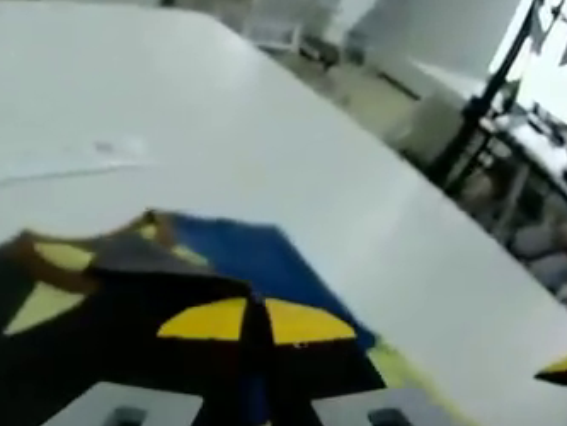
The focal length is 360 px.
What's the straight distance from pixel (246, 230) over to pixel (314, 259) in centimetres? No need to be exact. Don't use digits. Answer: Seven centimetres.
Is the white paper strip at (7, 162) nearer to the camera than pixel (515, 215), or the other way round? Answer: The white paper strip at (7, 162).
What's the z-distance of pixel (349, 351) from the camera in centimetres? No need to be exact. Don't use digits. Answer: Eight centimetres.
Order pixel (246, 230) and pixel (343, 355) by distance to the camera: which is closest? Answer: Pixel (343, 355).
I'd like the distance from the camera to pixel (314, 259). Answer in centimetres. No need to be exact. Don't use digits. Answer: Thirty-four centimetres.
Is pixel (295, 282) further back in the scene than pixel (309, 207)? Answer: No.
